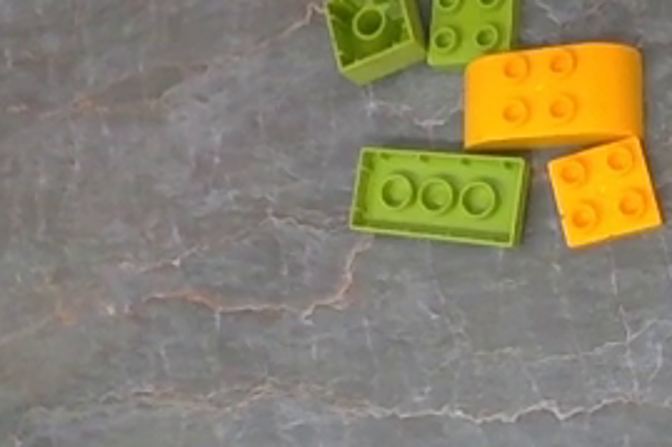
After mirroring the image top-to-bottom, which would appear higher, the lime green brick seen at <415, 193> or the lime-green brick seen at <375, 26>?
the lime green brick
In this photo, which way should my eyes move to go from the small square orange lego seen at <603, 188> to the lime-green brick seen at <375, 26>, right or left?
left
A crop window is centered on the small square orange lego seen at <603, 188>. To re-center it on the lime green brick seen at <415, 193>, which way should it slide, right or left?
left
